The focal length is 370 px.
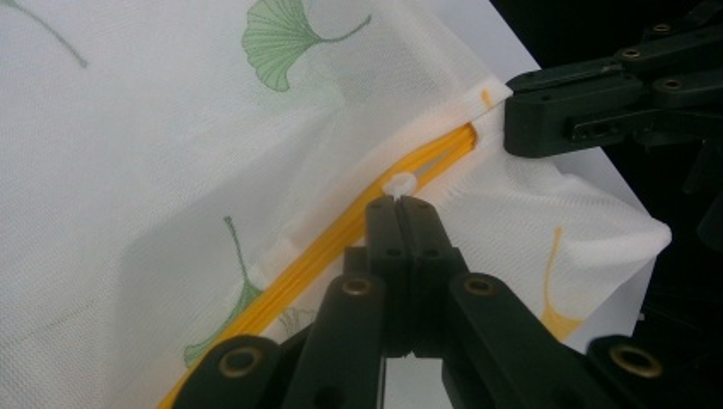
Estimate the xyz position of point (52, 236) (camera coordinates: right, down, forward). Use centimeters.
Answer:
(-9.8, 1.0, 11.6)

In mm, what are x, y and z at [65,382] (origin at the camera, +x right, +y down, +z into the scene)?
(-88, 53, 109)

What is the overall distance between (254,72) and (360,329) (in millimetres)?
136

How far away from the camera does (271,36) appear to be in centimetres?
17.0

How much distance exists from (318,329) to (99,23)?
0.484ft

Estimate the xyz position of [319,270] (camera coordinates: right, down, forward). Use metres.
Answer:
(-0.014, 0.021, 0.119)

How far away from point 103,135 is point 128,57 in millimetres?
33

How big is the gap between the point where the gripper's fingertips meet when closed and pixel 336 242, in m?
0.020

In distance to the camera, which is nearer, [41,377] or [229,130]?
[41,377]

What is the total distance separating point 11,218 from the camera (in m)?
0.112

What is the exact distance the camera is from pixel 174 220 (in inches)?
5.23

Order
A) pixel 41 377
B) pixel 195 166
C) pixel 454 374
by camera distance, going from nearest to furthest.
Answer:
pixel 454 374 → pixel 41 377 → pixel 195 166

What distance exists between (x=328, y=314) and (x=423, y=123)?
3.26 inches

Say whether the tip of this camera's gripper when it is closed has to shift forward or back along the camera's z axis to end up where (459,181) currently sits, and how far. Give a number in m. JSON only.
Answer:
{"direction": "forward", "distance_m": 0.027}

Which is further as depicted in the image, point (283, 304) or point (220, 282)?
point (220, 282)

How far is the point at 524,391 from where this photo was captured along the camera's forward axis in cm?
4.8

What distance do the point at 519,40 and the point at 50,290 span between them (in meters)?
0.298

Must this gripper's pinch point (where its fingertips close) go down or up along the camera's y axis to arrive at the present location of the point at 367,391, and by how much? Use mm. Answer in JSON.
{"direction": "down", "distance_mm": 18}

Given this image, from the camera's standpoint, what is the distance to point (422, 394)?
6.45 inches

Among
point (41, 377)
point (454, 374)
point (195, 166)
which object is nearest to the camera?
point (454, 374)

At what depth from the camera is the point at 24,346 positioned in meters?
0.107

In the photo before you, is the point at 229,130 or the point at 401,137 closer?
the point at 401,137

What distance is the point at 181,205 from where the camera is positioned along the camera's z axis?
0.443ft

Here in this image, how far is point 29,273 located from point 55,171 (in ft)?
0.108

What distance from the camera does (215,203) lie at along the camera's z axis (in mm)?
141

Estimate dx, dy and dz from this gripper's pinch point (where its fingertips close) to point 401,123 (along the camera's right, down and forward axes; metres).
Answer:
(0.004, -0.036, 0.015)

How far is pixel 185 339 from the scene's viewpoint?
12.6 centimetres
